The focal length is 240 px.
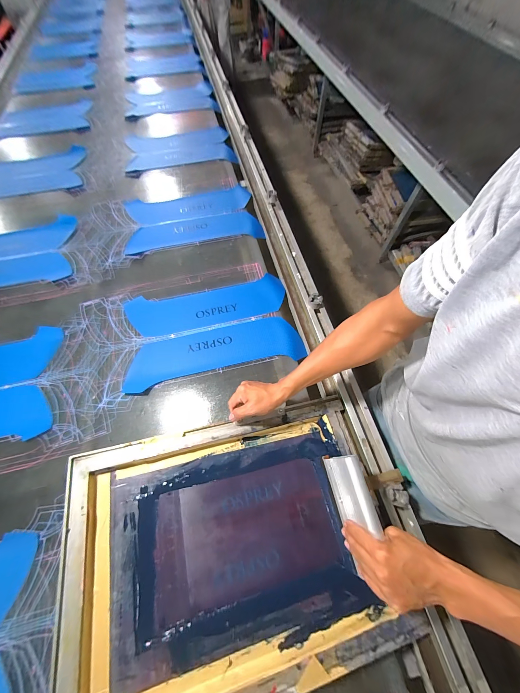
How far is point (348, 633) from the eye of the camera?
0.398 metres

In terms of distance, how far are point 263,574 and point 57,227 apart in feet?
3.851

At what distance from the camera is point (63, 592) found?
0.377m

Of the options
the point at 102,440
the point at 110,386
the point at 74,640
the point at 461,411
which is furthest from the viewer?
the point at 110,386

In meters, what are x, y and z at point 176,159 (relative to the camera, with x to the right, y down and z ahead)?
(-0.361, -0.799, 1.034)

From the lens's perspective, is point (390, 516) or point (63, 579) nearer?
point (63, 579)

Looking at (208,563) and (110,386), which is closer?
(208,563)

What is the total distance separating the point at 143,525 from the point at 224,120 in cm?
162.3

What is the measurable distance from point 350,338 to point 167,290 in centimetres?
57.8

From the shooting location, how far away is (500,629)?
277mm

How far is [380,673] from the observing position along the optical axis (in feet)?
1.314

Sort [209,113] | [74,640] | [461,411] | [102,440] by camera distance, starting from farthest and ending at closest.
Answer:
[209,113] → [102,440] → [74,640] → [461,411]

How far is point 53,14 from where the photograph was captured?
1.499 meters

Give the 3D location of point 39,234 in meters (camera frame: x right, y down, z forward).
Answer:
(-0.766, -0.386, 0.832)

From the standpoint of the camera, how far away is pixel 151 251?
32.47 inches

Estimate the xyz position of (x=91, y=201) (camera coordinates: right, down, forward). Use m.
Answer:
(-0.643, -0.550, 0.915)

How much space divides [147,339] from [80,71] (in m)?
1.712

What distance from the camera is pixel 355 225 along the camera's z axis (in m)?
1.856

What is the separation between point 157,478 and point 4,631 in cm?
34.6

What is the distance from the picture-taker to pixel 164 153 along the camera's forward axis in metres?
1.046

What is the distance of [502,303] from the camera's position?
218 millimetres

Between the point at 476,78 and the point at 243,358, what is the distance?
6.335ft

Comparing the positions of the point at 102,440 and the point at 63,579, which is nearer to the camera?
the point at 63,579
